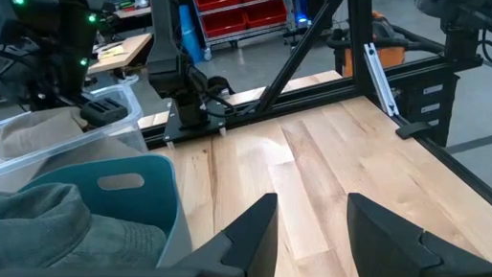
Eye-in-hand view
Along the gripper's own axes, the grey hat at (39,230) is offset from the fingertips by 198 millimeters to the left, 78 millimeters down and 103 millimeters forward.
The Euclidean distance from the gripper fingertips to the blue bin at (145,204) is 336 millimeters.
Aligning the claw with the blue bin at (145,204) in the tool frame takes 186 millimeters to the left and 135 millimeters down.
